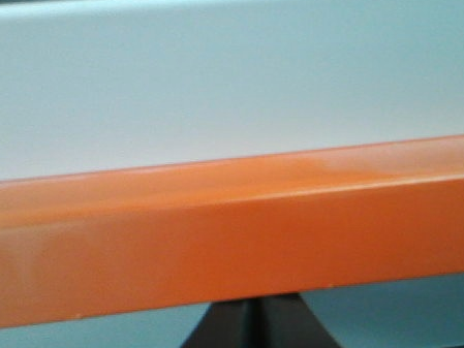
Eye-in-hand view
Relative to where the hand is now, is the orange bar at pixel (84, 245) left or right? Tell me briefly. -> Left!
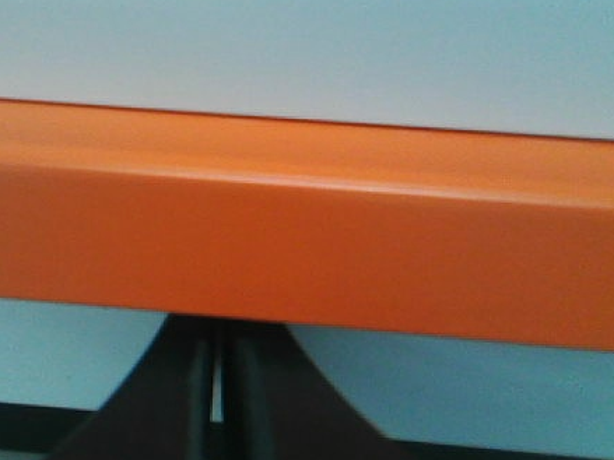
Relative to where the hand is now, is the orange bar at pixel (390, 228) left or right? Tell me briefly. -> Right!
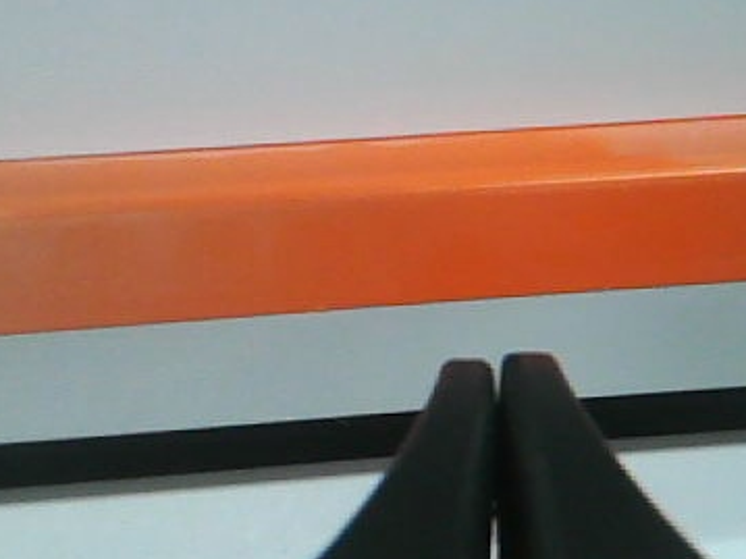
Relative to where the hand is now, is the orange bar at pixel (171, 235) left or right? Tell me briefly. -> Left!
